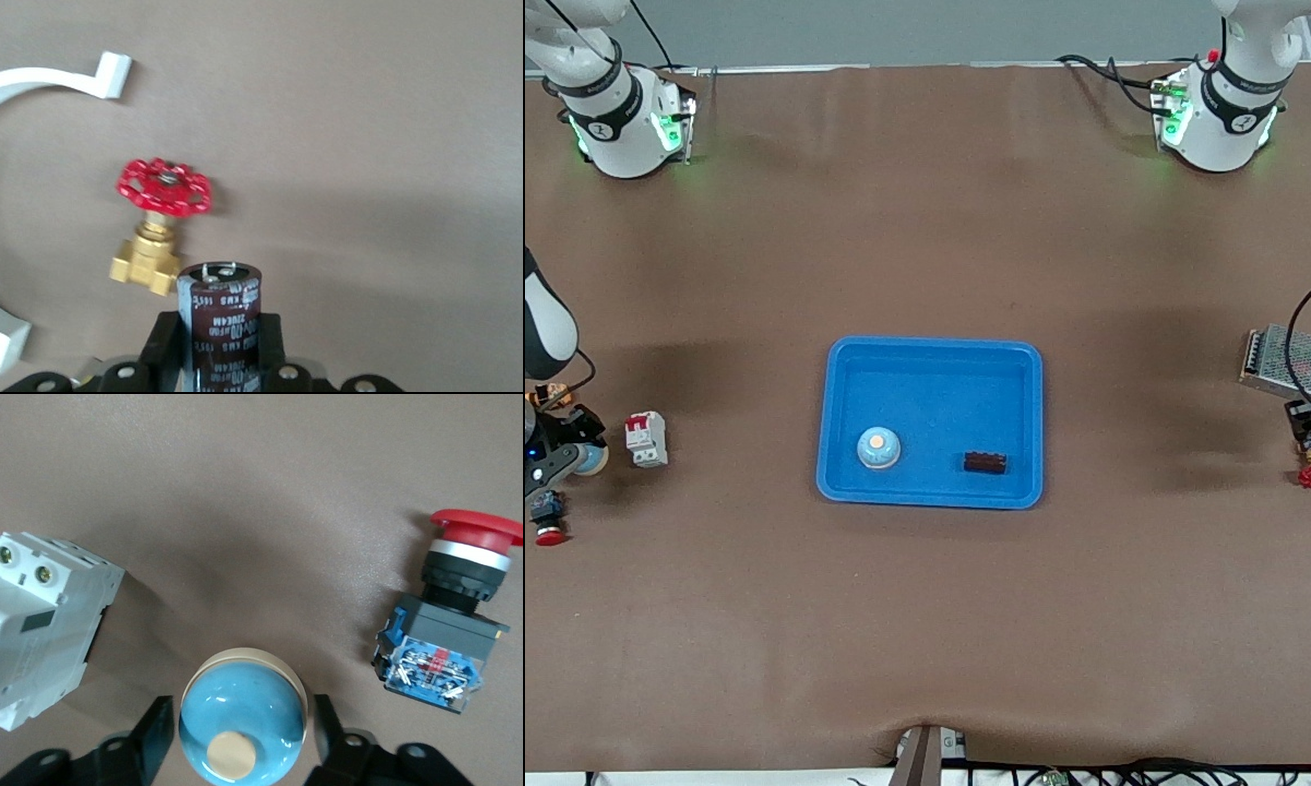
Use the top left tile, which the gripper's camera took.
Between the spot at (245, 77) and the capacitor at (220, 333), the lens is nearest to the capacitor at (220, 333).
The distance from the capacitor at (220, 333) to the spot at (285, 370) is 3.3 centimetres.
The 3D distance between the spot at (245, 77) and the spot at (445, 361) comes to 20.9 centimetres.
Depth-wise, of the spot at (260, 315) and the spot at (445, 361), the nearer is the spot at (260, 315).
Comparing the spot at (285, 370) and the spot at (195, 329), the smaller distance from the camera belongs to the spot at (285, 370).
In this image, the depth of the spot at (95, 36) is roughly 25.8 centimetres.
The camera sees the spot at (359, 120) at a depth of 26.1 centimetres.
